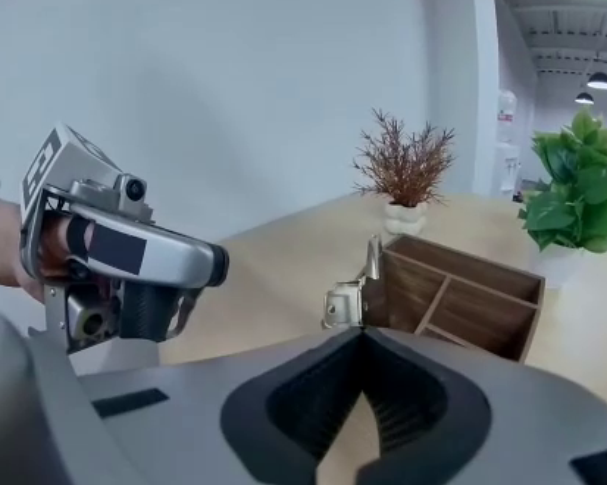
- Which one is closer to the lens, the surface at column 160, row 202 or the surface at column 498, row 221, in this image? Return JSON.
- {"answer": "surface at column 498, row 221"}
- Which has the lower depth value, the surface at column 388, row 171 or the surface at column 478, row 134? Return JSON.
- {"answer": "surface at column 388, row 171"}
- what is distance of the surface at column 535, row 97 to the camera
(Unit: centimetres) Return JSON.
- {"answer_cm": 219.3}
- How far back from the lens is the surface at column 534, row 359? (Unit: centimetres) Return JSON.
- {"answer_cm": 16.7}
